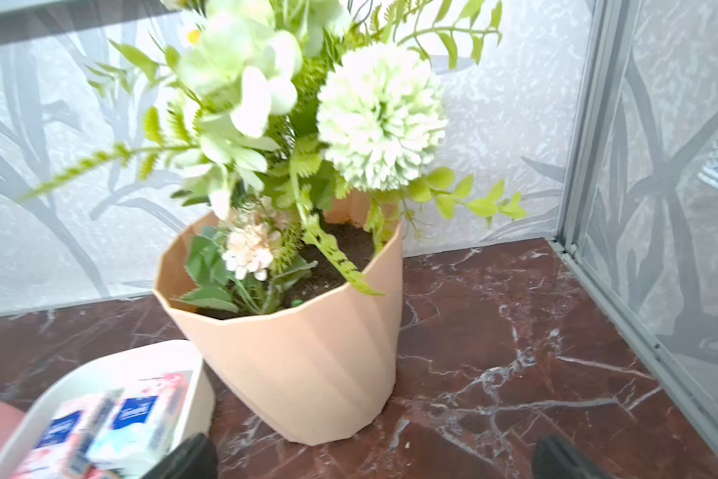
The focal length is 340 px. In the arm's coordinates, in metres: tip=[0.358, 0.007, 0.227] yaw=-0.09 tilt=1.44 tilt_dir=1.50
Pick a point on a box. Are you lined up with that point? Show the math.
Box: pixel (125, 359)
Where the gripper would land if lowered straight down: below the image
Offset right in the image: about -0.308 m
Offset up in the image: about 0.192 m
Image right, in the arm's axes = (cos(yaw), sin(yaw)) = (cos(-0.09), sin(-0.09)) = (0.996, -0.090)
Image up, in the arm's axes = (-sin(yaw), cos(yaw)) = (0.090, 0.996)
Move = offset right * image right + offset up * image up = -0.308 * (0.996, -0.090) + 0.192 * (0.090, 0.996) = (-0.289, 0.219) m
Goal = tip + move = (0.358, 0.007) + (-0.289, 0.219) = (0.069, 0.226) m
Length of the move = sqrt((-0.289)^2 + 0.219^2) = 0.363 m
Lined up (within 0.02 m)? 0.363 >= 0.02, so no
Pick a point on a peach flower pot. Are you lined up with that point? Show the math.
Peach flower pot: pixel (311, 359)
Where the gripper would land if lowered straight down: below the image
Offset right in the image: about -0.060 m
Offset up in the image: about 0.101 m
Image right, in the arm's axes = (cos(yaw), sin(yaw)) = (cos(-0.09), sin(-0.09)) = (0.996, -0.090)
Image up, in the arm's axes = (-sin(yaw), cos(yaw)) = (0.090, 0.996)
Move = offset right * image right + offset up * image up = -0.060 * (0.996, -0.090) + 0.101 * (0.090, 0.996) = (-0.051, 0.106) m
Goal = tip + move = (0.358, 0.007) + (-0.051, 0.106) = (0.307, 0.113) m
Length of the move = sqrt((-0.051)^2 + 0.106^2) = 0.118 m
Lined up (within 0.02 m)? 0.118 >= 0.02, so no
